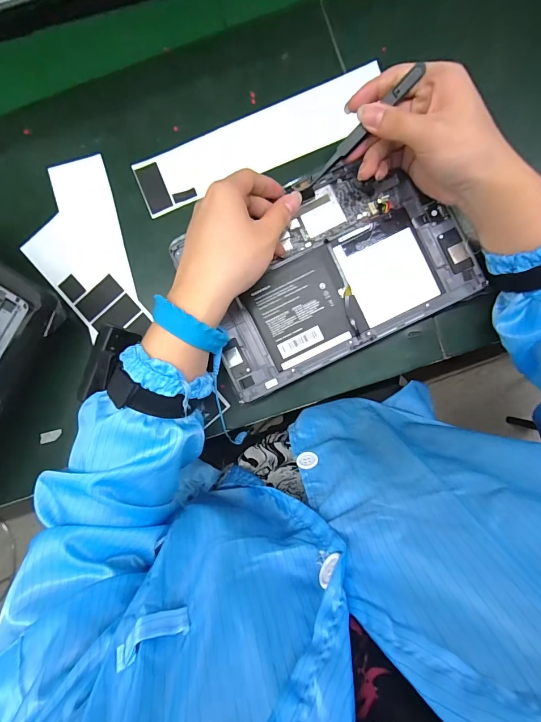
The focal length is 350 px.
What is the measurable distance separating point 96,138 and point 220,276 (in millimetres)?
257

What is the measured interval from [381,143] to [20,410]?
431 millimetres

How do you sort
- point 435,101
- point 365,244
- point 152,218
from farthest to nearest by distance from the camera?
point 152,218, point 365,244, point 435,101

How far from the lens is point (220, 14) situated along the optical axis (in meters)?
0.364

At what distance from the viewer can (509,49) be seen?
0.353 metres

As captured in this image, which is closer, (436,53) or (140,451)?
(140,451)

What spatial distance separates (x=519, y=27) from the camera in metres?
0.350

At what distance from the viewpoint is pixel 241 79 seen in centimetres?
35.8

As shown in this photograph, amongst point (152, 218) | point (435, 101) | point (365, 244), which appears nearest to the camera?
point (435, 101)

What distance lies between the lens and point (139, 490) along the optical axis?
0.873 ft

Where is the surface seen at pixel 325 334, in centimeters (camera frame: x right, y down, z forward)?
(5.3, -2.6, 33.7)

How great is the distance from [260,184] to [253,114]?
0.387 feet

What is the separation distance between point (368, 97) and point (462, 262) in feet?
0.537

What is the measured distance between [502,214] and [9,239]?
18.28 inches

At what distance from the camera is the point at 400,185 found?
33.2cm

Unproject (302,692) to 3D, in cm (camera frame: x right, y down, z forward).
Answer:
(1.4, 14.4, 15.3)

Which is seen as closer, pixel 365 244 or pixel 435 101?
pixel 435 101

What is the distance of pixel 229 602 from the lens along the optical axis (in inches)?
7.78

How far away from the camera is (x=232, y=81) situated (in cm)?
35.9

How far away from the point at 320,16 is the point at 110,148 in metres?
0.251

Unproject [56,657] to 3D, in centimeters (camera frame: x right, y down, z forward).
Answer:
(-12.3, 17.0, 20.1)

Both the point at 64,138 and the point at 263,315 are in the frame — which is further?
the point at 64,138

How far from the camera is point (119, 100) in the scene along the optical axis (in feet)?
1.204
